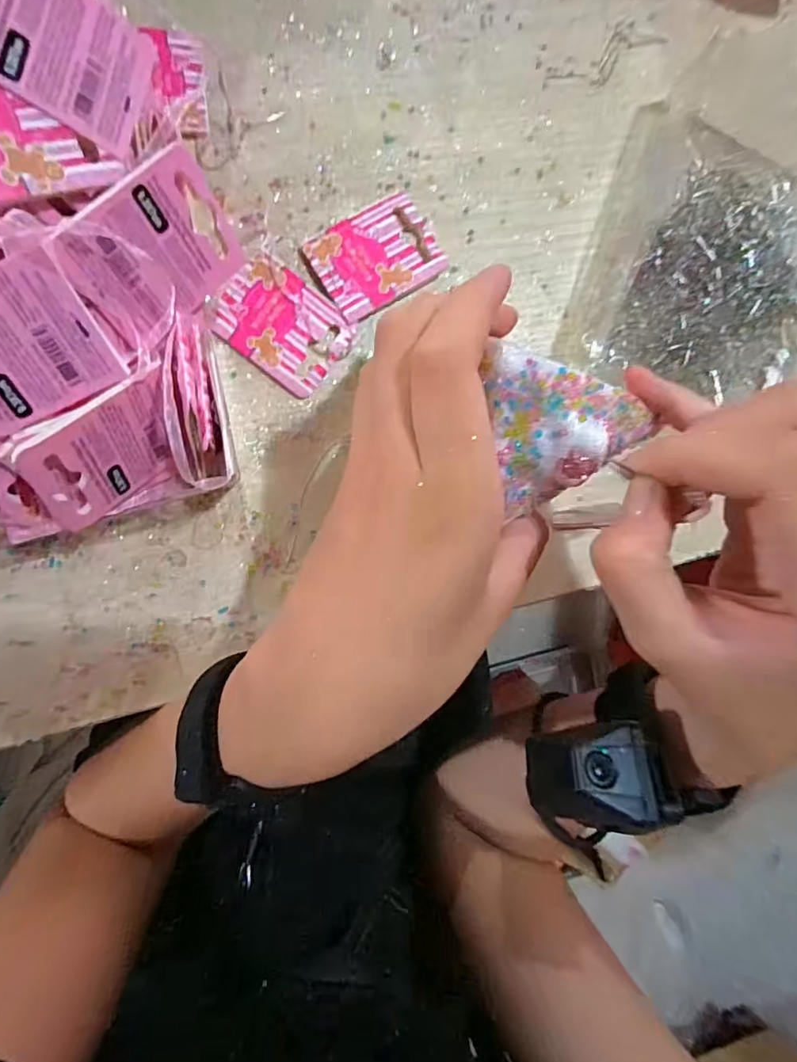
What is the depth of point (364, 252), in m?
0.245
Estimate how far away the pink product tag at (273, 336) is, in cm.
24.4
